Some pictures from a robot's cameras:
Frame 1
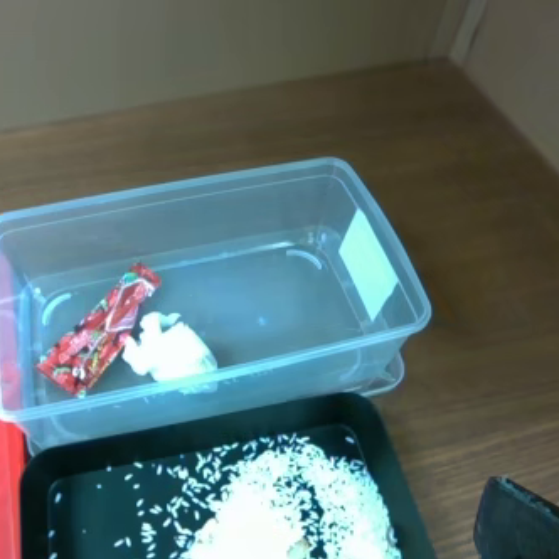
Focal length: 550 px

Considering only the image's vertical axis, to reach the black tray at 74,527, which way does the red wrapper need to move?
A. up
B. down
B
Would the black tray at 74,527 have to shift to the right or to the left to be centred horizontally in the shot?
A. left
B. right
B
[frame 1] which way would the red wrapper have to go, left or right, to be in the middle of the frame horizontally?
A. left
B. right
B
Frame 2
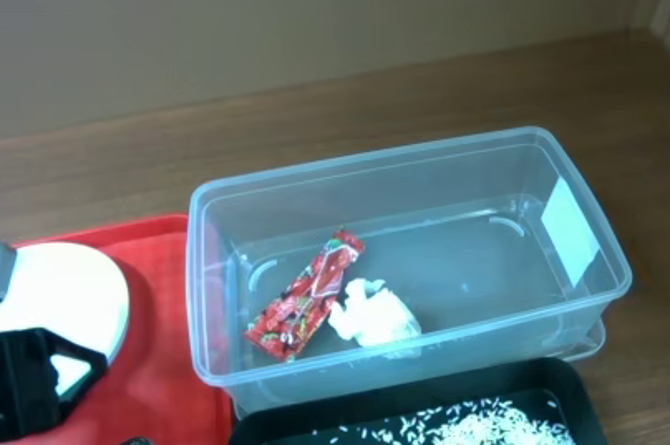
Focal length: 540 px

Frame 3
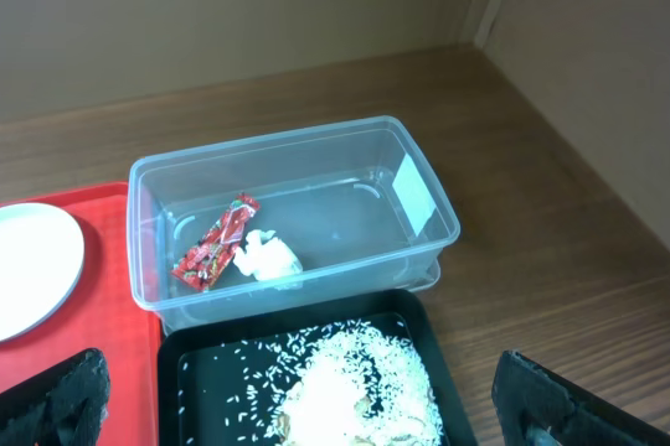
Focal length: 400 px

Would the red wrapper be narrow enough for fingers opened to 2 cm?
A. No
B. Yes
A
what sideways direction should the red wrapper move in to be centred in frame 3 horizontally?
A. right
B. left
A
